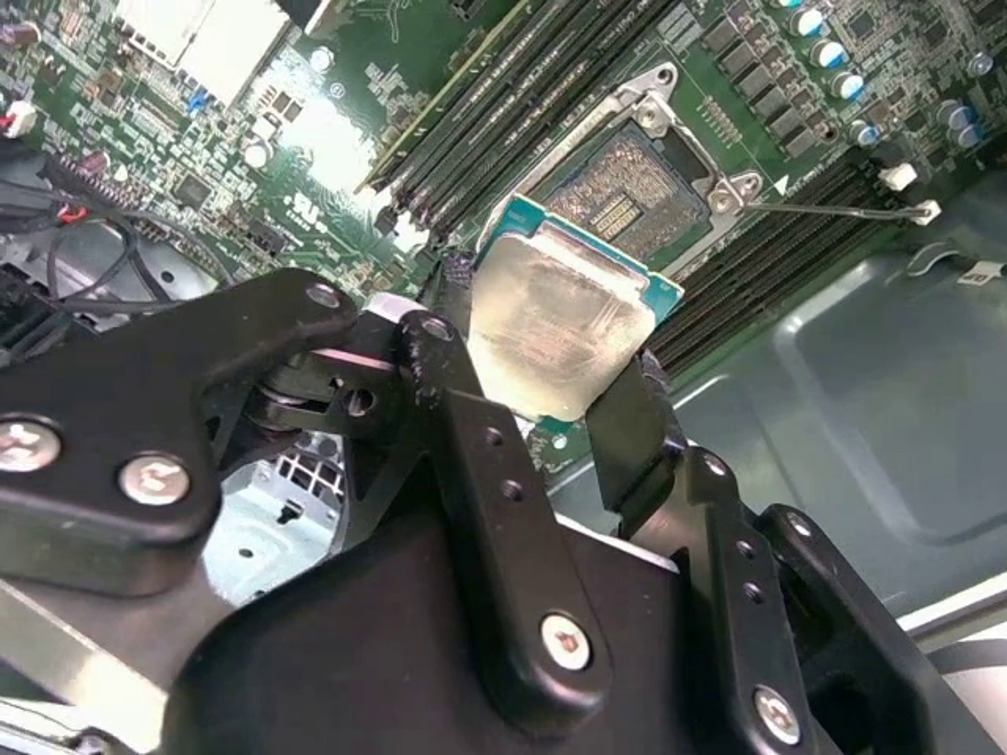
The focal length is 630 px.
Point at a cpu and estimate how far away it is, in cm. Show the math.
Position in the image: (542, 338)
Edge pixels: (472, 276), (625, 364)
Apparent size = √((625 - 472)² + (364 - 276)²) = 177 px
Real size ≈ 4.2 cm
Depth = focal length · real size / apparent size = 630 · 4.2 / 177 = 14.9 cm
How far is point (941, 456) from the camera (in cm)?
19.5
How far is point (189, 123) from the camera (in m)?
0.24
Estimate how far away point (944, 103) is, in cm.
22.9
